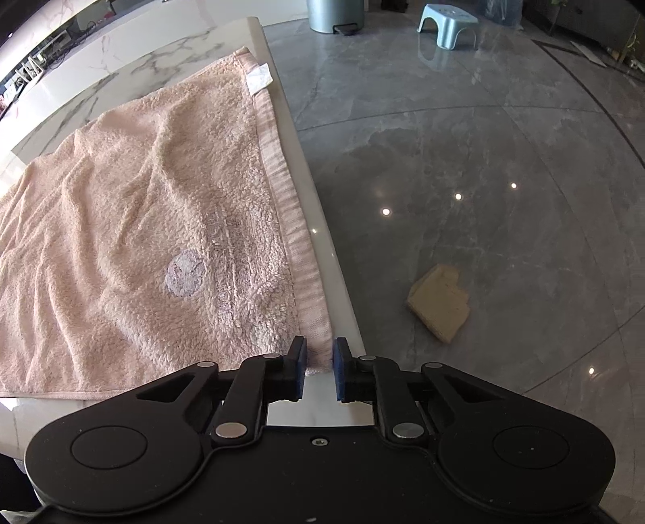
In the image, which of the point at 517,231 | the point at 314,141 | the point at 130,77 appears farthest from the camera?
the point at 314,141

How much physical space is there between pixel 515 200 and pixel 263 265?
2.361ft

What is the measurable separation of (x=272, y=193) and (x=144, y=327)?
132mm

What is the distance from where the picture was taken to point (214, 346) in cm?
17.5

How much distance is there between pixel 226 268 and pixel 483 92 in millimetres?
1061

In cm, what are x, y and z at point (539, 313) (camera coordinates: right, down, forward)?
(48.8, 9.6, 53.9)

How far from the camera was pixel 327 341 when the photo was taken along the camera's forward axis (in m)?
0.17

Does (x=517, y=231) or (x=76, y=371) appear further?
(x=517, y=231)

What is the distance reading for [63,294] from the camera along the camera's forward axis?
193 millimetres

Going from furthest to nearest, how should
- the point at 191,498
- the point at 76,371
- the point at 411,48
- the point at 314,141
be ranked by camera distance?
the point at 411,48
the point at 314,141
the point at 76,371
the point at 191,498

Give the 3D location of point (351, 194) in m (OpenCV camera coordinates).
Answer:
(0.070, -0.174, 0.669)

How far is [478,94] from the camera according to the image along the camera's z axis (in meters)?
0.79

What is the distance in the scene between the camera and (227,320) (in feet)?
0.59

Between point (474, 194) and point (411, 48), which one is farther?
point (411, 48)

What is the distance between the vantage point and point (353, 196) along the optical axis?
66.7 centimetres

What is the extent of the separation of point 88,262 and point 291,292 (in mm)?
185

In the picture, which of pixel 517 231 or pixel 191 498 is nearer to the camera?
pixel 191 498

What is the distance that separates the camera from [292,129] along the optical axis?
0.772 feet

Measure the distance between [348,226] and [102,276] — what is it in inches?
20.13

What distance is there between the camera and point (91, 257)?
0.20 metres

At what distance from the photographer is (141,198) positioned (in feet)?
0.72

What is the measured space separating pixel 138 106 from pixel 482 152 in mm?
796

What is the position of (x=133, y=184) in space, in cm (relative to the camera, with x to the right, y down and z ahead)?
(-17.1, -7.9, 22.8)
